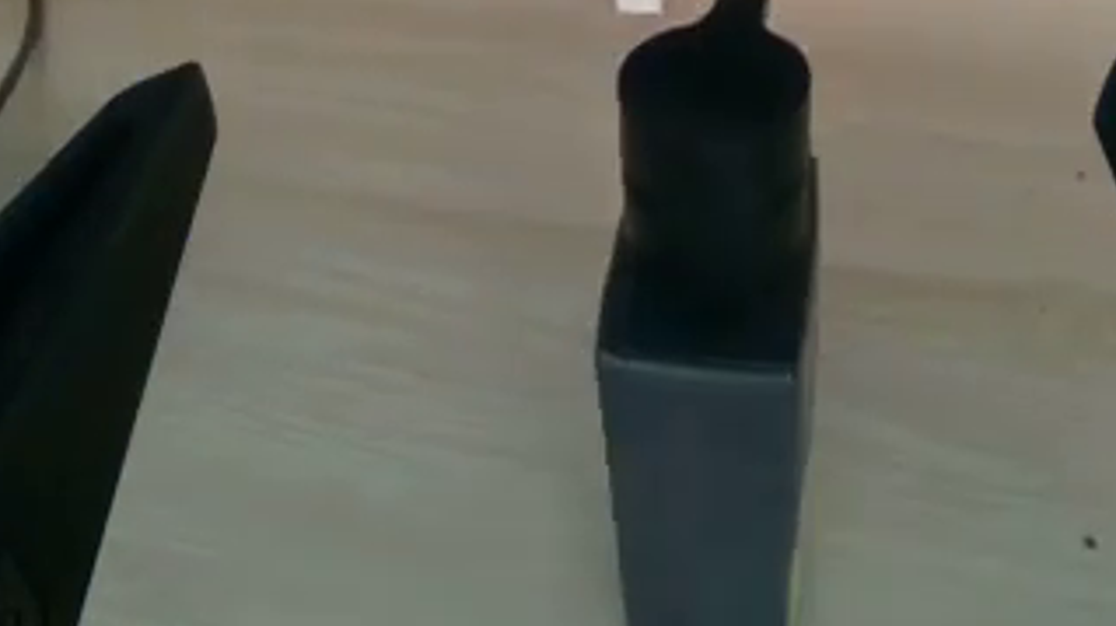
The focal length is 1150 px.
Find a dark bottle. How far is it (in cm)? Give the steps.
Pixel: (711, 271)
Edges: (599, 317), (812, 332)
Size in pixels = √((812 - 599)² + (332 - 317)²) = 214 px
Real size ≈ 3.4 cm
Distance = focal length × real size / size in pixels = 1150 × 3.4 / 214 = 18.3 cm
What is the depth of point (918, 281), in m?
0.326
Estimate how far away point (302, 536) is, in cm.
28.8
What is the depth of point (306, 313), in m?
0.347
